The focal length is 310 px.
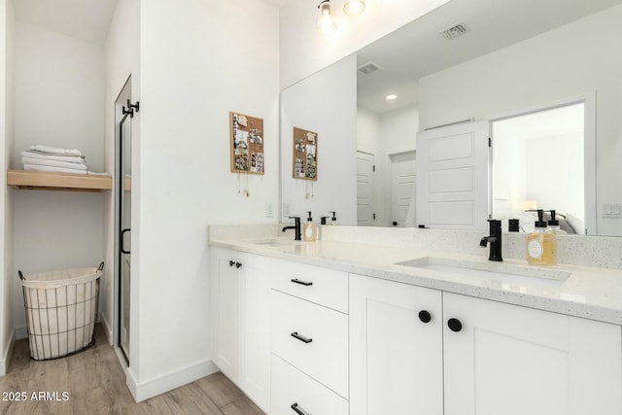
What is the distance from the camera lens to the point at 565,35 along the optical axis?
1121 mm

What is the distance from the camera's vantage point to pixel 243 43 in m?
2.23

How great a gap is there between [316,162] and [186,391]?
1672 millimetres

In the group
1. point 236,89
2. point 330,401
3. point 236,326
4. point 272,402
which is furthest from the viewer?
point 236,89

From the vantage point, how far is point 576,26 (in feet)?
3.61

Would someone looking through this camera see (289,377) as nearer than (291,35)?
Yes

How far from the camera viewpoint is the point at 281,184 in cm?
239

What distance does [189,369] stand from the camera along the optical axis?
1.92 m

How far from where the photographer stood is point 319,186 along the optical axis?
87.6 inches

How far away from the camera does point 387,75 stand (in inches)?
69.2

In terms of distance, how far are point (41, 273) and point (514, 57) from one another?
3497 millimetres

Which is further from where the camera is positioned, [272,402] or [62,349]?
[62,349]

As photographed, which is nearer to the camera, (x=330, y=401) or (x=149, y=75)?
(x=330, y=401)

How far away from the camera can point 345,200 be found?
2045mm

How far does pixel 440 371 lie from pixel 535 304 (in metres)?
0.33

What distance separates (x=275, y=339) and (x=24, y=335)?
2606 mm

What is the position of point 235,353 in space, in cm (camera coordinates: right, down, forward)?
(-43, 82, 174)

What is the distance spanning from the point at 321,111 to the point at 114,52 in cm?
184

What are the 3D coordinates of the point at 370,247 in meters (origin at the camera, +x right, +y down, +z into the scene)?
(0.34, 0.22, 1.73)

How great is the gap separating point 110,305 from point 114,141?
1.36 meters

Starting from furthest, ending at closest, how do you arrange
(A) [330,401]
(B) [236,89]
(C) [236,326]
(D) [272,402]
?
(B) [236,89], (C) [236,326], (D) [272,402], (A) [330,401]

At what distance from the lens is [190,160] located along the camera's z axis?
194cm

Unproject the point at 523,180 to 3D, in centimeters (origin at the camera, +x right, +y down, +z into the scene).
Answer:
(83, -11, 120)
